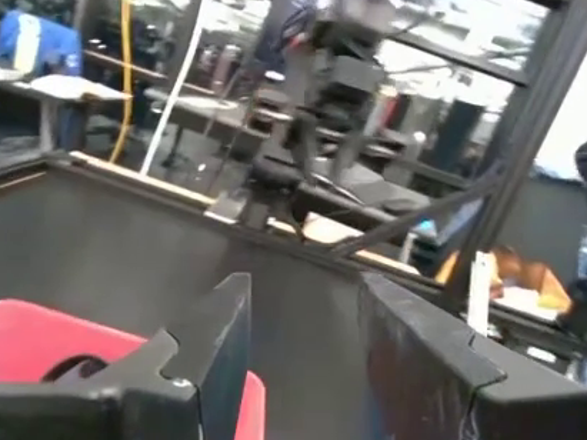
please estimate depth for the spot at (x=86, y=162)
Round it. Tell me briefly. Answer: Maybe 85 cm.
Seen from the camera, which is farther off, the spot at (x=116, y=255) or the red basket seen at (x=16, y=346)? Tell me briefly. Answer: It would be the spot at (x=116, y=255).
Now find how far the spot at (x=177, y=199) is from the red basket seen at (x=16, y=346). Round it. Tell me briefly. Answer: They're about 57 cm apart.
Say whether the spot at (x=327, y=350) sits closer to the lens than the spot at (x=177, y=199) does. Answer: yes
quick check: the spot at (x=254, y=226) or the spot at (x=150, y=350) closer to cam? Tell me briefly. Answer: The closer one is the spot at (x=150, y=350).
What depth does the camera see the spot at (x=260, y=190) at? Round it. Tell me briefly. Answer: I'd say 78 cm.
The spot at (x=327, y=350) and the spot at (x=254, y=226): distance? Round it. Tell me briefly. Answer: My estimate is 32 cm.
The spot at (x=260, y=190) from the spot at (x=150, y=350), distance? Round it. Tell me briefly. Answer: I get 71 cm.
